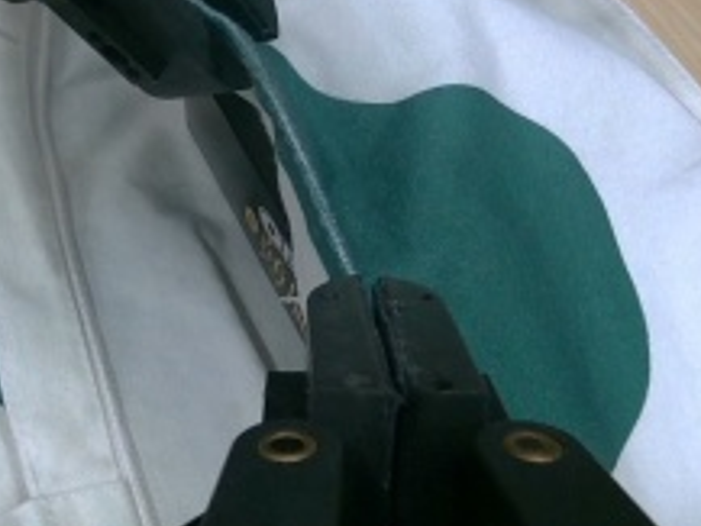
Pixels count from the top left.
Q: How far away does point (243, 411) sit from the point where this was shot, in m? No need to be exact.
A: 0.21 m
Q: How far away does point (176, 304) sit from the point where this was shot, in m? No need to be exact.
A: 0.22 m
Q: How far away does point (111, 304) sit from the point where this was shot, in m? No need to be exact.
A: 0.22 m
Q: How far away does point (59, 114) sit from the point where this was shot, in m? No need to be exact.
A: 0.24 m
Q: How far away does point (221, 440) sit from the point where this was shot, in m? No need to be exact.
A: 0.21 m
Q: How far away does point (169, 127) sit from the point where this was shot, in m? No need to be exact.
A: 0.26 m
